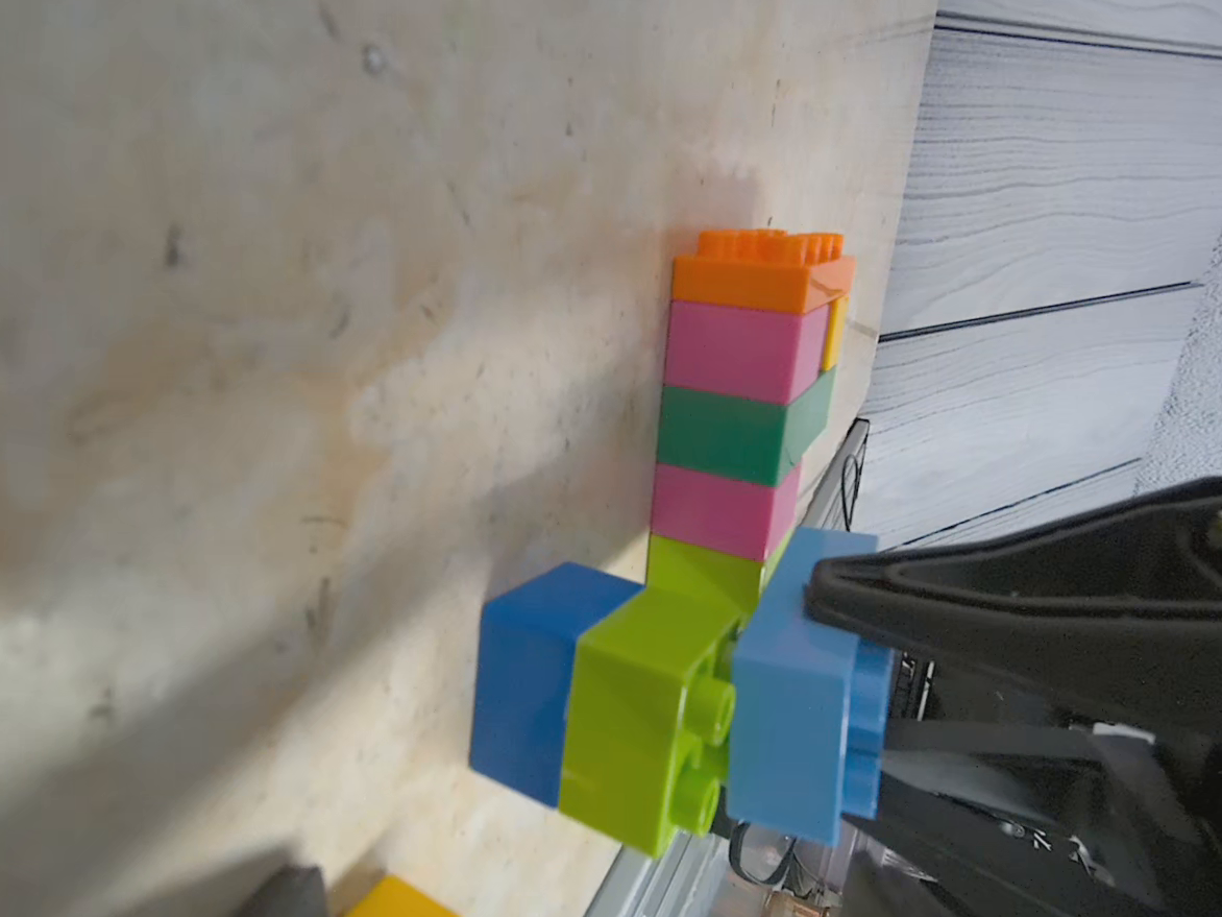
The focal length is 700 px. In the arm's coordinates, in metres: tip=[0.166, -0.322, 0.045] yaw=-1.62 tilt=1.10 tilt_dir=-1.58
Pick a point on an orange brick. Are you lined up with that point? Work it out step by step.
Orange brick: at (761, 268)
Where the gripper would land if lowered straight down: (391, 802)
Offset right in the picture: about 0.101 m
Offset up in the picture: about 0.063 m
Picture right, in the arm's axes = (cos(yaw), sin(yaw)) = (cos(-1.62), sin(-1.62)) = (-0.049, -0.999)
Picture up, in the arm's axes = (-sin(yaw), cos(yaw)) = (0.999, -0.049)
Move = offset right * picture right + offset up * picture up = 0.101 * (-0.049, -0.999) + 0.063 * (0.999, -0.049) = (0.058, -0.104) m
Target = tip + move = (0.166, -0.322) + (0.058, -0.104) = (0.224, -0.426) m
Length of the move = sqrt(0.058^2 + (-0.104)^2) = 0.119 m
Lined up (within 0.02 m)? 0.119 >= 0.02, so no
